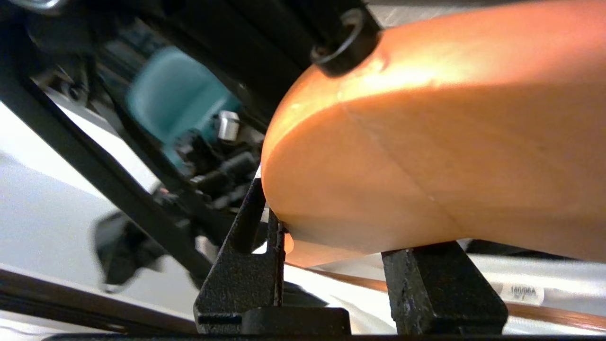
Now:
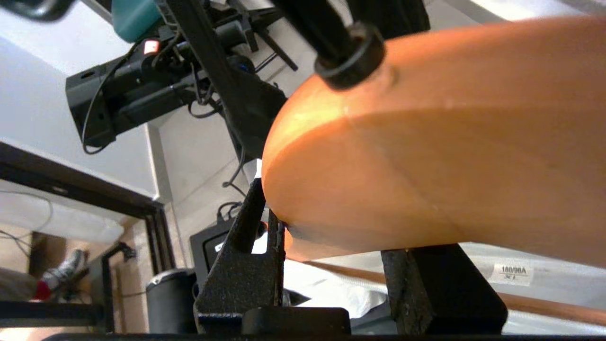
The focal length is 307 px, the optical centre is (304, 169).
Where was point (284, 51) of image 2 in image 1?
hidden
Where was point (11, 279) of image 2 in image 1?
out of view
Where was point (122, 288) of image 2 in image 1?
out of view
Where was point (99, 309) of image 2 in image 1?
out of view
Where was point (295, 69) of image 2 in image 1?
hidden
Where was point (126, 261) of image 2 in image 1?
out of view
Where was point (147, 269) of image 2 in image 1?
out of view
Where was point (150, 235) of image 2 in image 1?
out of view
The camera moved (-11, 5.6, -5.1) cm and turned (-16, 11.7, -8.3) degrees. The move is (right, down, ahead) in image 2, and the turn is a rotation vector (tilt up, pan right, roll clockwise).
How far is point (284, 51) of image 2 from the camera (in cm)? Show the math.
Same point in image 1: hidden, so can't triangulate
Estimated depth ≈ 156.6 cm
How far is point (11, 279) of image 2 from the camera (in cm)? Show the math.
Same point in image 1: out of view, so can't triangulate
Estimated depth ≈ 123.4 cm
